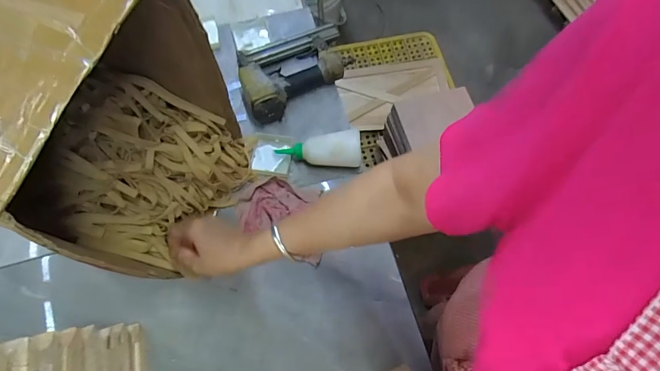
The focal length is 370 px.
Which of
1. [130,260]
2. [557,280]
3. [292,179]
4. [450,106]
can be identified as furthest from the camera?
[450,106]

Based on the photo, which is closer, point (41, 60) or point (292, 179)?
point (41, 60)

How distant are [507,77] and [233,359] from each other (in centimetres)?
140.7

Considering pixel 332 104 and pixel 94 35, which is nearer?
pixel 94 35

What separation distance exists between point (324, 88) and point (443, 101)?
0.292 m

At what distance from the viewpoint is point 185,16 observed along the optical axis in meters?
0.408

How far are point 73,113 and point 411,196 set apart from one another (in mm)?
464

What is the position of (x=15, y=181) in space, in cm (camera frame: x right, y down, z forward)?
(-21.5, -0.2, 25.1)

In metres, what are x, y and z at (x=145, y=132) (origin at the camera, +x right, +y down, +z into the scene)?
(-0.275, -0.078, 0.547)

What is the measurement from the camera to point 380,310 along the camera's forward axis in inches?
23.14

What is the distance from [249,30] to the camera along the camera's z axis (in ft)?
2.498

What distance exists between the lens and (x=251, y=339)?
0.573 metres

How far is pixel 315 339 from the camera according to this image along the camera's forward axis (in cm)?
57.5

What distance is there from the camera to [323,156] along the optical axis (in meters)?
0.648

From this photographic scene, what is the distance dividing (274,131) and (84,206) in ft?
1.058

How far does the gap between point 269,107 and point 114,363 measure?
447mm

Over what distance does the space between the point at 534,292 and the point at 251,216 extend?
503mm

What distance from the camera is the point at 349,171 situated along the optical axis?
668mm

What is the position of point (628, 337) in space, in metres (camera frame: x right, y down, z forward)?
(0.130, 0.066, 0.160)

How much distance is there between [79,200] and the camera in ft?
1.692

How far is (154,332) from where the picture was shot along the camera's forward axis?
1.850 ft

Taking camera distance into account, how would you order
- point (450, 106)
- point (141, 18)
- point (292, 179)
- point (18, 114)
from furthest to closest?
point (450, 106) → point (292, 179) → point (141, 18) → point (18, 114)
